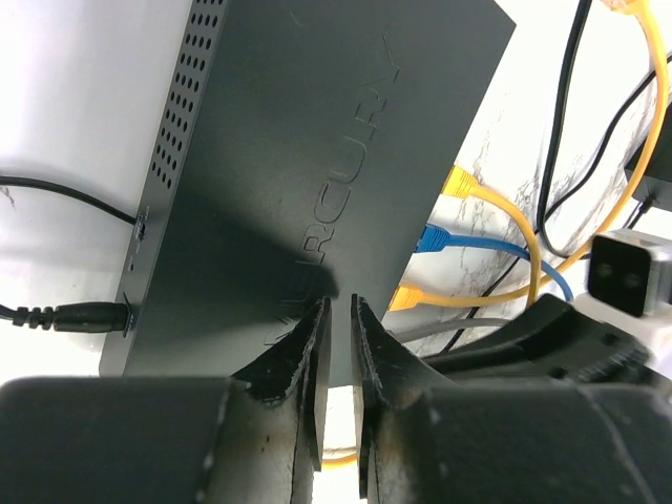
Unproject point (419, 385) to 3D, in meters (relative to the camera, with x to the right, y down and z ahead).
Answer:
(0.014, 0.024, 0.074)

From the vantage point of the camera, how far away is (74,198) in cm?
11.5

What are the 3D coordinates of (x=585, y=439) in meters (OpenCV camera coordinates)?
(0.018, 0.014, 0.031)

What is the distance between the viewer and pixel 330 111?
117mm

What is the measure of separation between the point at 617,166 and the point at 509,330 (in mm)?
176

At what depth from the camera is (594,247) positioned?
247mm

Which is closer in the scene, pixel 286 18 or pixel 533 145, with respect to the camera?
pixel 286 18

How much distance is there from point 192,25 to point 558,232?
283 millimetres

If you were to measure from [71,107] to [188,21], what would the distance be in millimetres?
38

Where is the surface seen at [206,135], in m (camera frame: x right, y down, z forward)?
(-0.033, -0.029, 0.101)

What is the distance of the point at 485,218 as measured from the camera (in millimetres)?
238

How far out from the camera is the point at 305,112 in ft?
0.369

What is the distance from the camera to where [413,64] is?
126 mm

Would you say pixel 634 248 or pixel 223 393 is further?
pixel 634 248

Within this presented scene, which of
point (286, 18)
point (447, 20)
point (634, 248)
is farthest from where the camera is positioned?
point (634, 248)

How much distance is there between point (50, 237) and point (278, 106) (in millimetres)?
75

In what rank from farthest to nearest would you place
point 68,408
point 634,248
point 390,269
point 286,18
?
point 634,248
point 390,269
point 286,18
point 68,408

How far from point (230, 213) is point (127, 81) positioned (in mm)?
44

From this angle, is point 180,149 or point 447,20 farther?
point 447,20

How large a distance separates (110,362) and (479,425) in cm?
12.7

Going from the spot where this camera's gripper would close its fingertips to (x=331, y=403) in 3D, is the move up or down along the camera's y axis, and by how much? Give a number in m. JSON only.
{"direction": "down", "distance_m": 0.068}

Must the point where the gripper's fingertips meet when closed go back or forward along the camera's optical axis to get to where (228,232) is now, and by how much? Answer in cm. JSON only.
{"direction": "back", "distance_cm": 3.3}

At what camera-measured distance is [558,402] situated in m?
0.033

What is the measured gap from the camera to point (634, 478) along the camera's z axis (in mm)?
29

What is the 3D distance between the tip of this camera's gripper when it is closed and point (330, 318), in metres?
0.006

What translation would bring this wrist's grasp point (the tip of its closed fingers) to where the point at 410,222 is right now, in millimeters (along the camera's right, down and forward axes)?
(28, -31, 10)

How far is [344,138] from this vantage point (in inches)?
4.87
